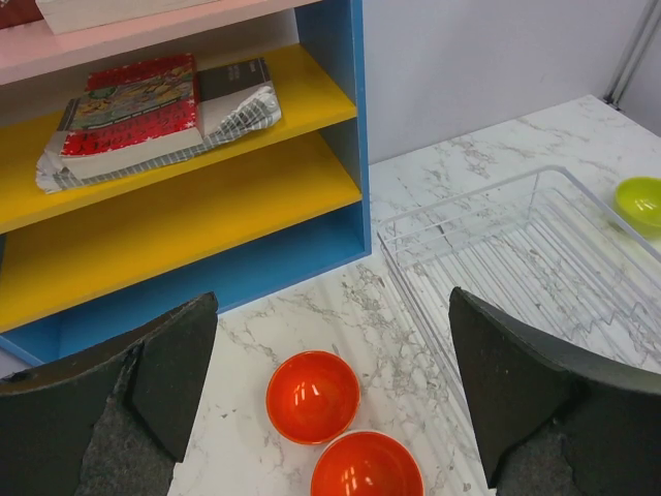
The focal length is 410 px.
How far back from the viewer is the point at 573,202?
710mm

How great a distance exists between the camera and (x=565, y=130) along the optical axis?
0.834 meters

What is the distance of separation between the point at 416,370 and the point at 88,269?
452 millimetres

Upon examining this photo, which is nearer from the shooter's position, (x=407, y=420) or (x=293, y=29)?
(x=407, y=420)

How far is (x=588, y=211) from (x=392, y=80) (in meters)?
0.407

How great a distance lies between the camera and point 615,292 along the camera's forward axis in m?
0.590

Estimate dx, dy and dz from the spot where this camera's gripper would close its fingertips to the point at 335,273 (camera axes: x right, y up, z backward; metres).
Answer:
(0.000, -0.020, -0.509)

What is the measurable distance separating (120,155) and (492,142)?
0.703 m

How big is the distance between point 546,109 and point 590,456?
98.5 centimetres

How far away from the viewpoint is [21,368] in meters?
0.538

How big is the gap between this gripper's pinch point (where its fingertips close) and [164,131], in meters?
0.330

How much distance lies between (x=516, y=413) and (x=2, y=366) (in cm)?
62.9

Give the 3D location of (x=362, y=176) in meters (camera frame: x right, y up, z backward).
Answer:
(0.034, 0.099, -0.546)

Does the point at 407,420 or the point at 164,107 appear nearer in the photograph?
the point at 164,107

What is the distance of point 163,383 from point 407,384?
475 millimetres

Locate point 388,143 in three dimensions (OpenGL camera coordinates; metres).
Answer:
(0.104, 0.211, -0.802)

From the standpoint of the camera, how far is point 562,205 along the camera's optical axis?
707 mm

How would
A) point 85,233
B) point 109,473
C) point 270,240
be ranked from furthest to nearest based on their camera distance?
point 270,240 → point 85,233 → point 109,473

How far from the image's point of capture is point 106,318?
2.058 ft

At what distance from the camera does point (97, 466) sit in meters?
0.076

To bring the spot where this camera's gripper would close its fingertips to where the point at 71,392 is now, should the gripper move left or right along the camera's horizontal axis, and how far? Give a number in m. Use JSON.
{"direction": "left", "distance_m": 0.044}

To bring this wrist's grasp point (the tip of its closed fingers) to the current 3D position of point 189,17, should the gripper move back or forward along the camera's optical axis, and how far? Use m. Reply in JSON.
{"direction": "forward", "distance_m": 0.191}

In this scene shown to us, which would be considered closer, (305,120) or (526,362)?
(526,362)

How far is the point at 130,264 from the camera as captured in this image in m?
0.520

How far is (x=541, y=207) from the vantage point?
70.9cm

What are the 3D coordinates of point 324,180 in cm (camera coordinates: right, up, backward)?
(-1.7, 9.9, -58.3)

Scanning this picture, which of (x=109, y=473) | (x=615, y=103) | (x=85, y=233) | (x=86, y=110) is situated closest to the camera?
(x=109, y=473)
